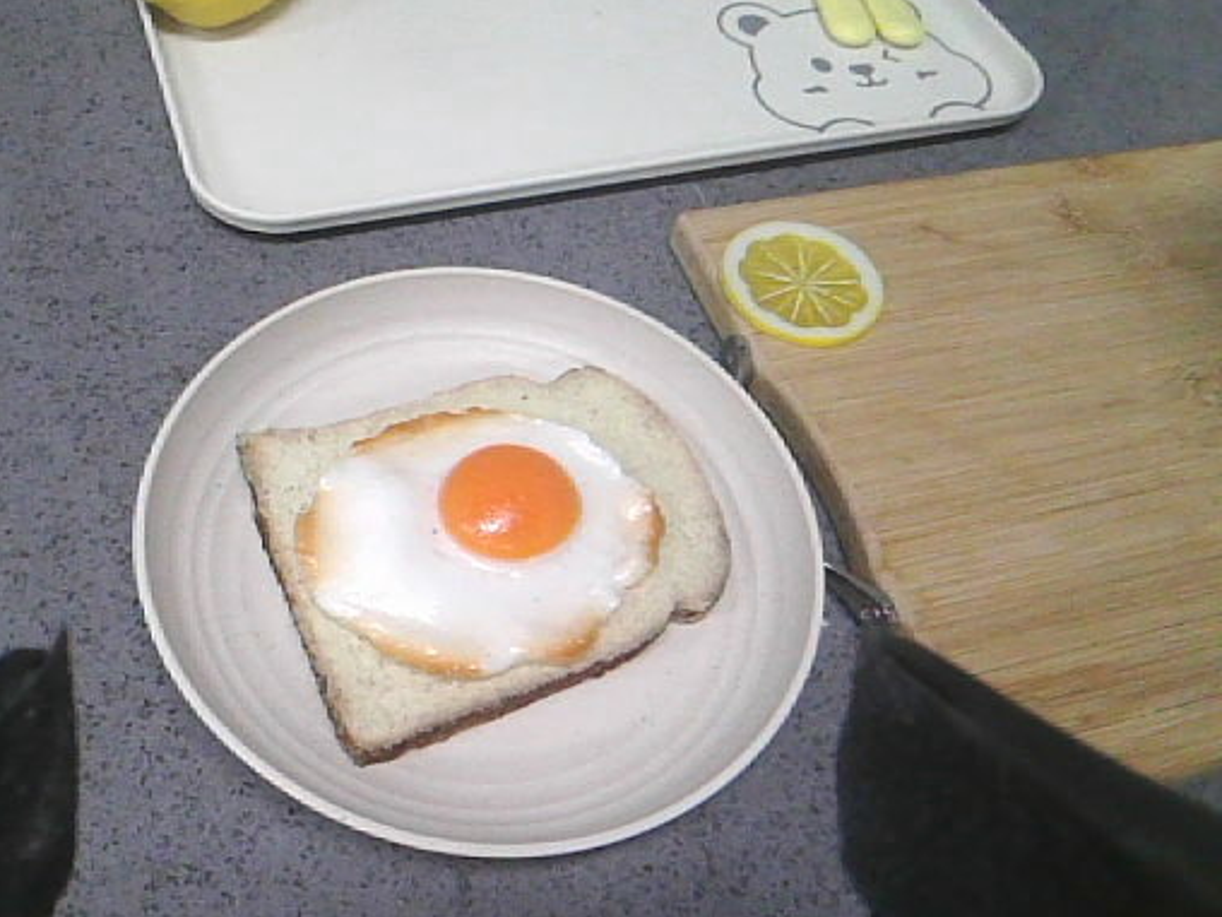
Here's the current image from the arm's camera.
(1) Which is the smaller object in reality, the bread or the plate at (609, 759)?
Solution: The bread.
(2) Which direction, right or left, would a robot push the bread to get it to the plate at (609, 759)?
Solution: Right.
(3) Which way must the cutting board at (1011, 448) move to reach the bread, left or right?
Solution: Left.
